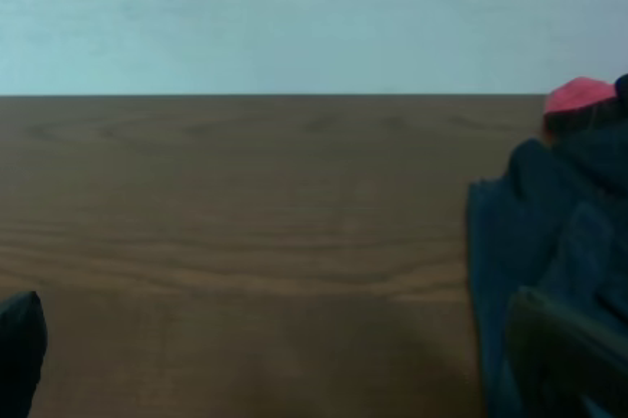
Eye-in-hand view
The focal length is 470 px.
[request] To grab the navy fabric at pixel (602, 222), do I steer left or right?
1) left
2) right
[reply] 2
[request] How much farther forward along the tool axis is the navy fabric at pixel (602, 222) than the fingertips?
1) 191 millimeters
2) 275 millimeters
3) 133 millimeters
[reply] 1
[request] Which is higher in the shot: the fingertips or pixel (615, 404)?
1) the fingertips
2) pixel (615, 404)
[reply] 1
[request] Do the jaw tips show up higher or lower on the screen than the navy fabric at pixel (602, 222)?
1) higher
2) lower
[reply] 2
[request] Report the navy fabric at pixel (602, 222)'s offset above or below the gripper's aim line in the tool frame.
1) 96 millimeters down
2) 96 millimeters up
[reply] 1
